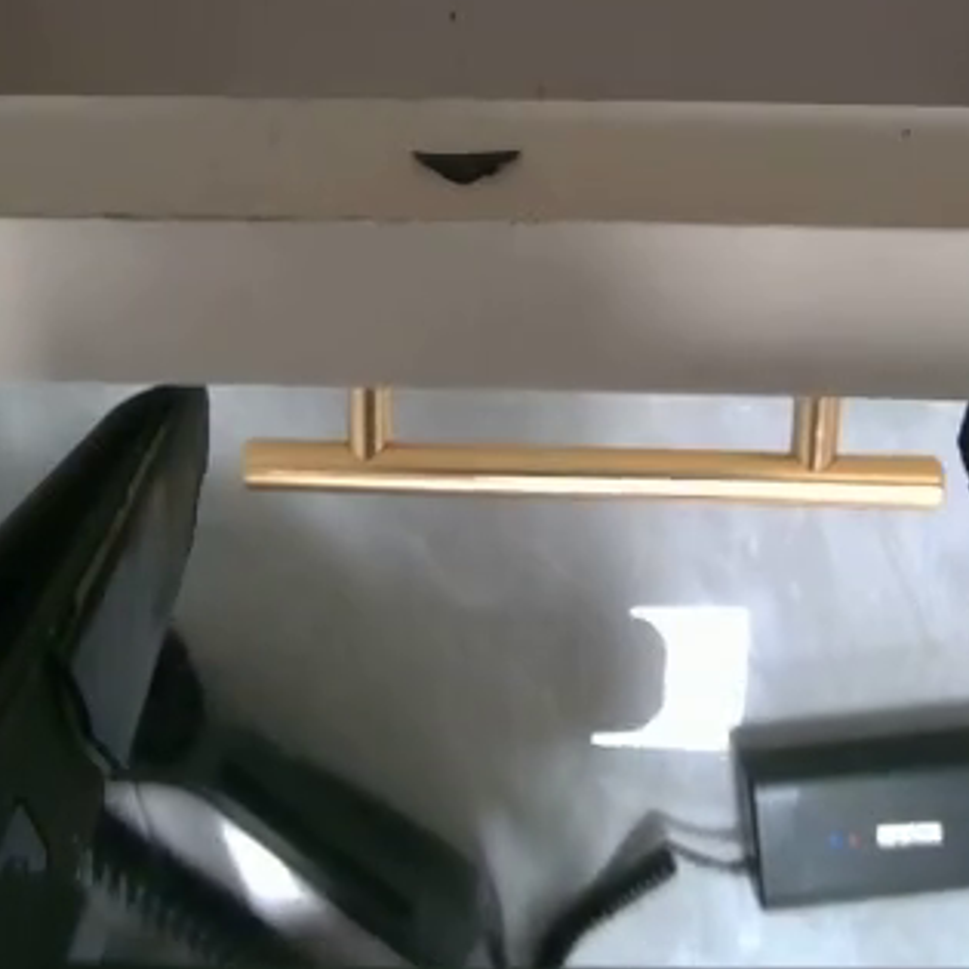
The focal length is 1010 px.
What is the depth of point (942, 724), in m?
0.673
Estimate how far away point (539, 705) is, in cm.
68.7
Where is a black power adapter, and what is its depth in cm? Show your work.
Position in the image: (890, 804)
Opposite edges: (909, 707), (930, 890)
Apparent size = √((930 - 909)² + (890 - 707)²) = 184 px
Real size ≈ 12.6 cm
Distance from the camera = focal length × real size / apparent size = 1010 × 12.6 / 184 = 69.2 cm
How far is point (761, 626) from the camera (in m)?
0.665
